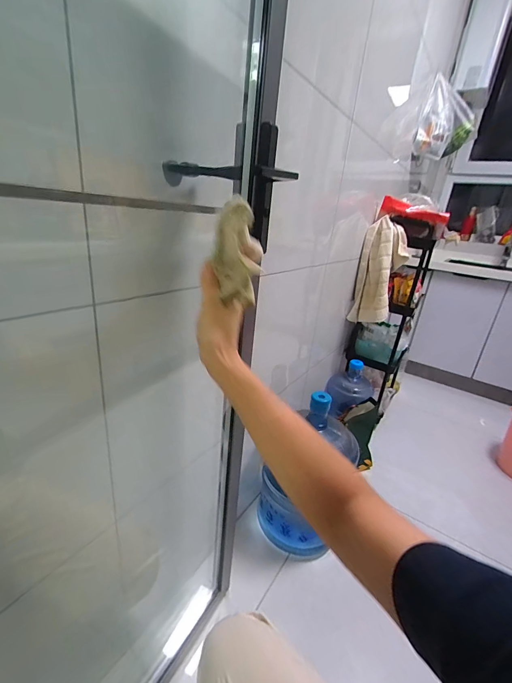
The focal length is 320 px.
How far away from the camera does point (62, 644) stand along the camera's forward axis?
2.124 feet

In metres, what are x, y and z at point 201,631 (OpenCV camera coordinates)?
(-0.128, 0.676, 0.735)

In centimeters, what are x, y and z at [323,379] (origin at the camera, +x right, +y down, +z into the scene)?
(30.4, 17.3, 142.1)

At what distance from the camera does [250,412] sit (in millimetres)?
348

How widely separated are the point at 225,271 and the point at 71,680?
0.876 m

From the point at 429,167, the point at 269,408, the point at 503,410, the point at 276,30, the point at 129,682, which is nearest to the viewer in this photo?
the point at 269,408

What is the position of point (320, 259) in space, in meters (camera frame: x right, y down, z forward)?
(0.299, -0.379, 1.458)

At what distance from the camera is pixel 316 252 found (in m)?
1.468

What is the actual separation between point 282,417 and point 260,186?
323 mm

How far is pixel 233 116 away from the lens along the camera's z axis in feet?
1.432

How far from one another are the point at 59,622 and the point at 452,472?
6.108 feet

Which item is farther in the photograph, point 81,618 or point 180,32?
point 81,618

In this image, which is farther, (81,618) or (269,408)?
(81,618)

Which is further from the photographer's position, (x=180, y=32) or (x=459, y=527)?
(x=459, y=527)

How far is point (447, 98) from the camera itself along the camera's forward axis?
1475 millimetres

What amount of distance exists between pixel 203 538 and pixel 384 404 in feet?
3.467

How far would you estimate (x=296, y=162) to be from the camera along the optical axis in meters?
1.368

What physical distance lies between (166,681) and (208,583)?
7.13 inches

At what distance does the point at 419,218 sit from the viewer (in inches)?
46.61

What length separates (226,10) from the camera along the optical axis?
40.0 cm

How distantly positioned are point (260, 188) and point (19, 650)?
950 millimetres

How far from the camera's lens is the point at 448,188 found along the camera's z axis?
89.08 inches

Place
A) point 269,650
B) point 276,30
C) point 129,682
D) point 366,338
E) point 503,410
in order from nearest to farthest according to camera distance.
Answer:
point 276,30, point 269,650, point 129,682, point 366,338, point 503,410
